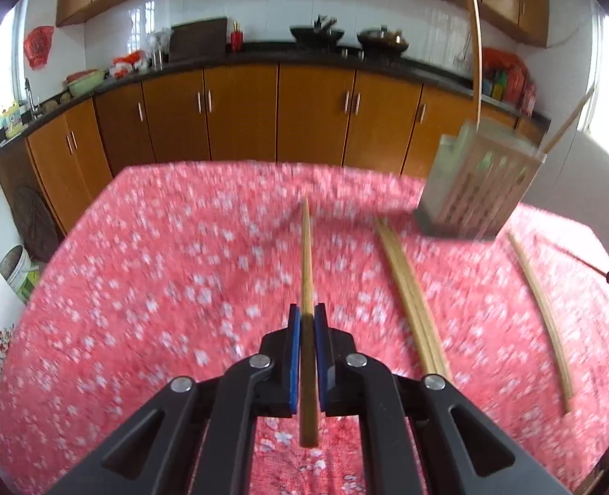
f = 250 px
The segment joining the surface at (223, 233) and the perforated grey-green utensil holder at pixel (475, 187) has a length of 271 millimeters.
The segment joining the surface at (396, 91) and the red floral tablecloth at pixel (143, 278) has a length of 1365 millimeters.
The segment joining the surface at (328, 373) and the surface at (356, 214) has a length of 241 millimeters.
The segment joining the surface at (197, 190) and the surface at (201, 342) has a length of 210 millimeters.
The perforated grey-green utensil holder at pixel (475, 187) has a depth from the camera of 219 millimeters.
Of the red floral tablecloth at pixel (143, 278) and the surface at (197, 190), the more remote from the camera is the surface at (197, 190).
